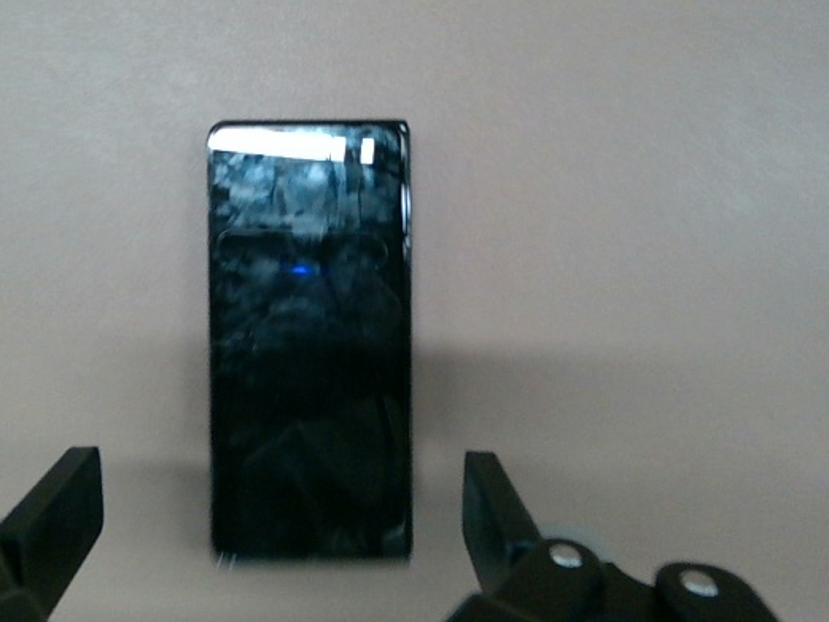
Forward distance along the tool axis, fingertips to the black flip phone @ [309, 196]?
0.060 m
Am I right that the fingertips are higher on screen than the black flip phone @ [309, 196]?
no
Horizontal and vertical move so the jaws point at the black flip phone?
right by 0.005 m, up by 0.069 m
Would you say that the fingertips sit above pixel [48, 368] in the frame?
no
